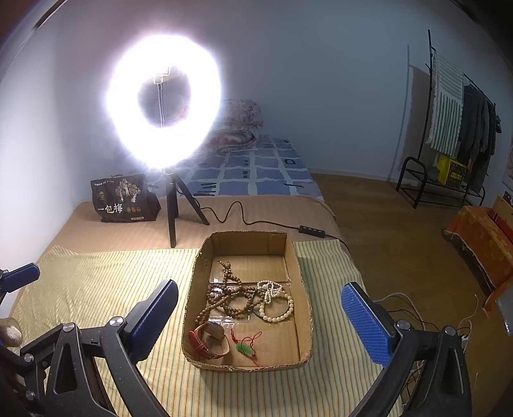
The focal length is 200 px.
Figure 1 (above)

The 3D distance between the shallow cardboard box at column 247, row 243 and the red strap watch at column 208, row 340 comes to 21.4 cm.
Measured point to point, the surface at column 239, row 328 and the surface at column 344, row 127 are 178.0 cm apart.
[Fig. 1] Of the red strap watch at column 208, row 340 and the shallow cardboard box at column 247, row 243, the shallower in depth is the red strap watch.
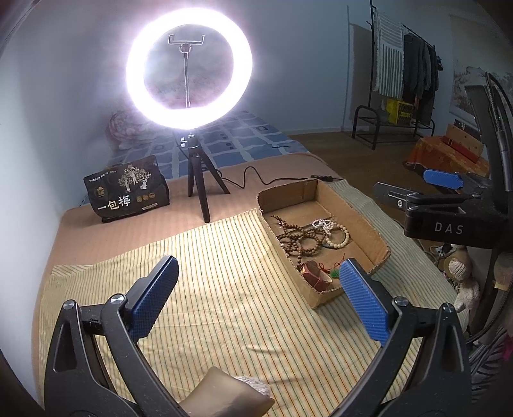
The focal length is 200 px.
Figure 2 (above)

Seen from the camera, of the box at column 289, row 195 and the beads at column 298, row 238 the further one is the box.
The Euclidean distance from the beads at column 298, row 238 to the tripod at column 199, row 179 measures 25.8 cm.
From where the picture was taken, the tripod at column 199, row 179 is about 44.4 cm away.
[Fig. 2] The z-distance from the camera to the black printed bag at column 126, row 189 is 45.2 cm.
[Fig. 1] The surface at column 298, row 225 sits 54.0 cm from the camera.
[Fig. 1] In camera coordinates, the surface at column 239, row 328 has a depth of 29.1 cm.
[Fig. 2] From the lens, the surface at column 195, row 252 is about 38.6 cm away.
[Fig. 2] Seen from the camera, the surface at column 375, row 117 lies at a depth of 177.7 cm.
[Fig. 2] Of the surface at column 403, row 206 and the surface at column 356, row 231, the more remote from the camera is the surface at column 356, row 231.
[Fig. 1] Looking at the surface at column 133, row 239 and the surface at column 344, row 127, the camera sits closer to the surface at column 133, row 239.
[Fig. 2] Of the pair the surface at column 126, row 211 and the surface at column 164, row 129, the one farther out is the surface at column 164, row 129.
